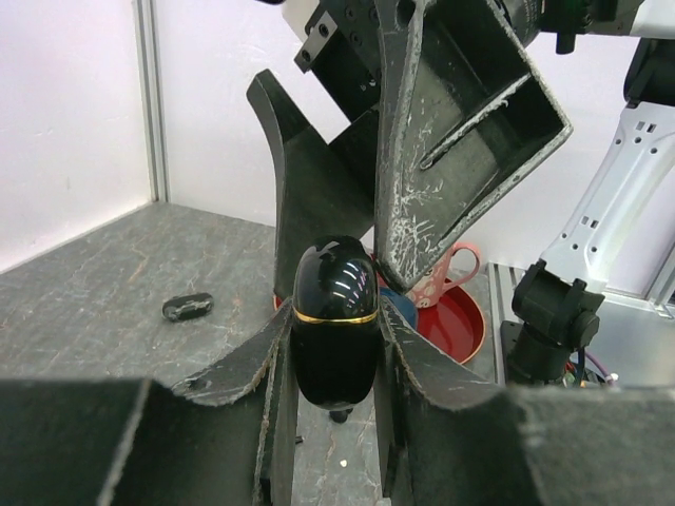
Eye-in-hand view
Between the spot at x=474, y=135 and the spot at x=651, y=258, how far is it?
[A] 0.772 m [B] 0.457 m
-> [A]
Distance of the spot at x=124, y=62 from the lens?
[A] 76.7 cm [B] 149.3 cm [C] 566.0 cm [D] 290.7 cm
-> [A]
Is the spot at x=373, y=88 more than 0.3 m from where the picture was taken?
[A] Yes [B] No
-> [B]
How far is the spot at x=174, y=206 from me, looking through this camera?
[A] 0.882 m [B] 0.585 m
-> [A]
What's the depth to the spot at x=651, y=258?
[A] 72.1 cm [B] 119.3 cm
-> [A]
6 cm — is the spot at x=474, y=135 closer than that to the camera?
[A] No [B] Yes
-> [A]
